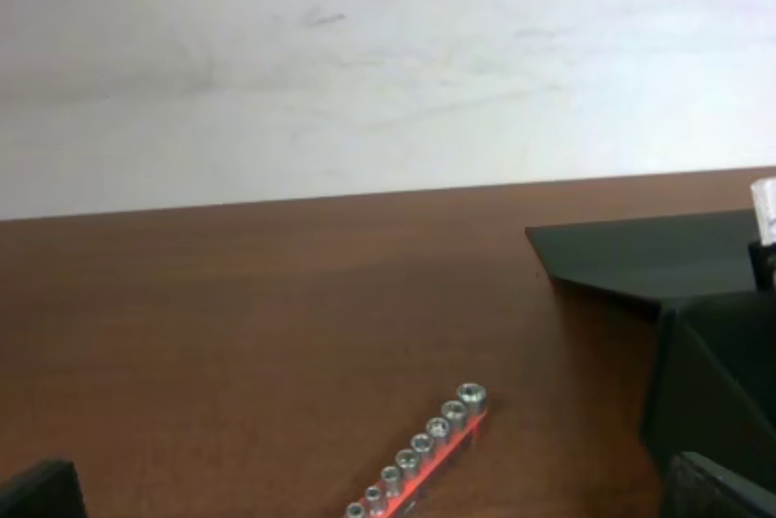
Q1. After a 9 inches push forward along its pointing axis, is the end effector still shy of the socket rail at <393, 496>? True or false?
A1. False

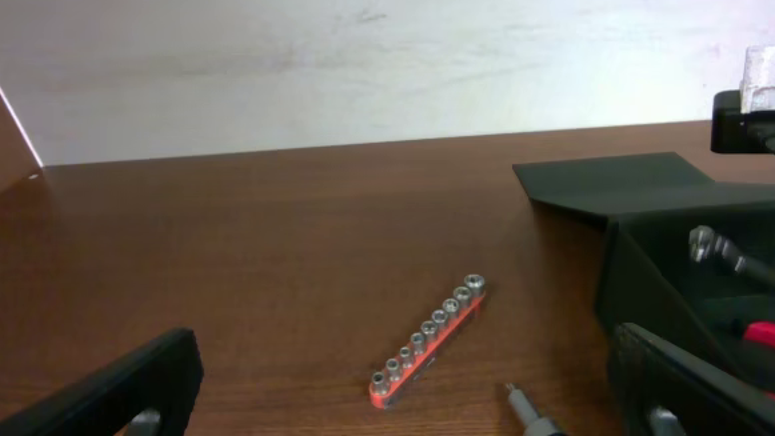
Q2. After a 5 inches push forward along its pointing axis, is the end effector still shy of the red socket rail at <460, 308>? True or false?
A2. True

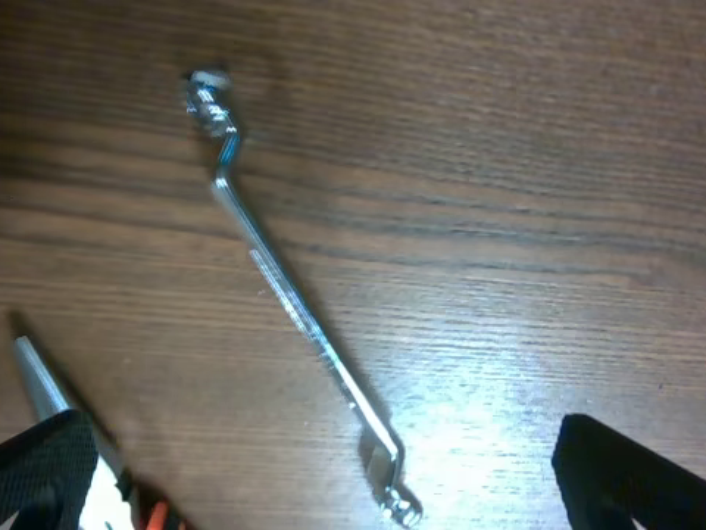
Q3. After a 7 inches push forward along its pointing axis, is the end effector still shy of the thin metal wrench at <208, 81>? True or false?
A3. False

